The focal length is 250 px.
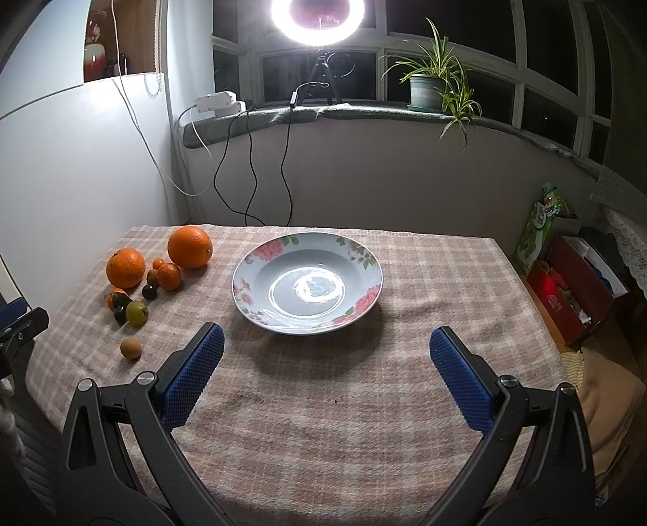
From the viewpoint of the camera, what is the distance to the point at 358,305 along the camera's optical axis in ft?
0.864

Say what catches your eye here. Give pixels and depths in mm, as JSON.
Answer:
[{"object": "potted plant", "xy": [428, 89], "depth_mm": 527}, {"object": "floral plate", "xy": [307, 283], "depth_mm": 317}]

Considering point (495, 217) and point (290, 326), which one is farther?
point (495, 217)

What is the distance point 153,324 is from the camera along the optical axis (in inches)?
10.28

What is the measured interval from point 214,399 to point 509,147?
865 mm

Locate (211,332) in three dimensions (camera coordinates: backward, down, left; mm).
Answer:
(-94, 32, 48)

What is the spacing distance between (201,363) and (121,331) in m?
0.287

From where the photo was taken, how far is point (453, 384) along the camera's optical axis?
0.079 metres

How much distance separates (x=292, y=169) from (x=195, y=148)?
31.5cm

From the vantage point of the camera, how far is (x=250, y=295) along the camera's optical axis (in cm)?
27.8

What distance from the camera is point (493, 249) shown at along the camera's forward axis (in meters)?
0.375

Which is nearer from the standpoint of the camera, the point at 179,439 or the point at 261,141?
the point at 179,439

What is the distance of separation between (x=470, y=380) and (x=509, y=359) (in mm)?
219

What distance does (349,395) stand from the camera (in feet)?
0.655

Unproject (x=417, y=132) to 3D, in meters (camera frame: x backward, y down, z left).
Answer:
(-0.565, -0.323, -0.243)

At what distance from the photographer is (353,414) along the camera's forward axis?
7.21 inches

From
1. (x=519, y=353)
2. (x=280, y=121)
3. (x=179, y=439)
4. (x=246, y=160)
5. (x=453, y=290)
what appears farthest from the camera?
(x=246, y=160)

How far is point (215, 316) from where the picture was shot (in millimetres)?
281
